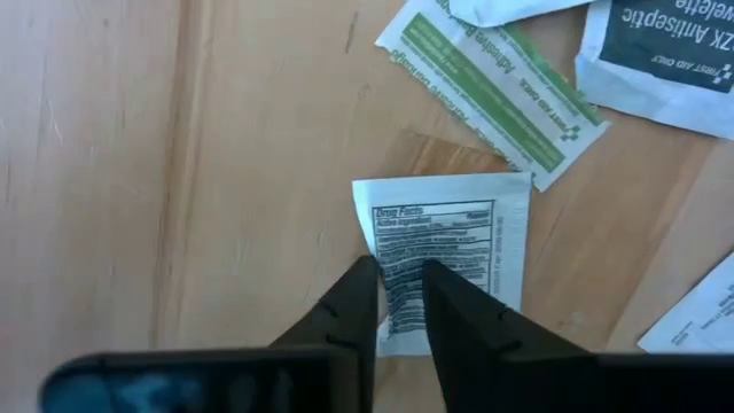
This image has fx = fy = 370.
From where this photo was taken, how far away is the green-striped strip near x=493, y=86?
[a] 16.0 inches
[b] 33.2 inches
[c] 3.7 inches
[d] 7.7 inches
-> c
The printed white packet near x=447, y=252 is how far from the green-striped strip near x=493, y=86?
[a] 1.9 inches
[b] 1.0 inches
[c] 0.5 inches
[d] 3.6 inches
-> a
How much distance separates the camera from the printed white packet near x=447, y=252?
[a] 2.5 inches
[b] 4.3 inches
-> b
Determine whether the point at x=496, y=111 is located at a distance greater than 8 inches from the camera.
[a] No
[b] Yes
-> a
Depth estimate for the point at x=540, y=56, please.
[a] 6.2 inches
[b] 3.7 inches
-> b
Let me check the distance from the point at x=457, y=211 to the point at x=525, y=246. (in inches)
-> 0.9 inches.
